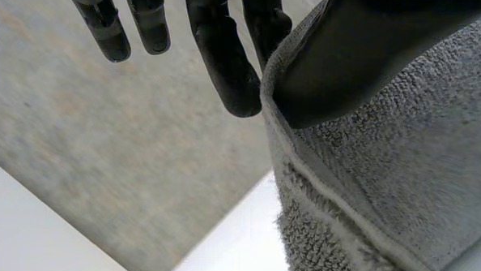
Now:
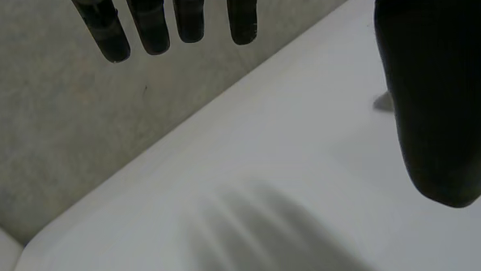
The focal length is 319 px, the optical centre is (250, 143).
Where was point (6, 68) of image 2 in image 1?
[132, 155]
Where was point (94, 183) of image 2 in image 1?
[201, 236]
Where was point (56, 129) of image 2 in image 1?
[169, 196]
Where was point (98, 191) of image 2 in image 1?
[206, 242]
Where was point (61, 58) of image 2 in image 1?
[169, 140]
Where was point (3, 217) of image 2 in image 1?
[138, 270]
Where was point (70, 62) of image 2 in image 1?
[175, 141]
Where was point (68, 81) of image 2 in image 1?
[175, 157]
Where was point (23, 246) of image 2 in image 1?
out of view
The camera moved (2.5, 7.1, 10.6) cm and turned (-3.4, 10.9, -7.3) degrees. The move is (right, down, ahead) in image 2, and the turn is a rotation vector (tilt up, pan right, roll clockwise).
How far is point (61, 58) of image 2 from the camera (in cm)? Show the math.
Same point in image 1: (169, 140)
Lens distortion: small
Corrected for the turn = (169, 140) rotated by (3.4, -10.9, 7.3) degrees = (102, 105)
Shift in y = 105 − 58 = 47 px
Pixels from centre = 105 − 143 = -38 px
Depth = (focal length × move down − pixels from centre × move ahead) / shift = (319 × 7.1 − (-38) × 10.6) / 47 = (2264.9 − (-402.8)) / 47 = 2667.7 / 47 = 56.8 cm
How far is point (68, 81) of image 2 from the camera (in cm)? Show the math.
Same point in image 1: (175, 157)
Lens distortion: small
Corrected for the turn = (175, 157) rotated by (3.4, -10.9, 7.3) degrees = (107, 124)
Shift in y = 124 − 81 = 43 px
Pixels from centre = 124 − 143 = -19 px
Depth = (focal length × move down − pixels from centre × move ahead) / shift = (319 × 7.1 − (-19) × 10.6) / 43 = (2264.9 − (-201.4)) / 43 = 2466.3 / 43 = 57.4 cm
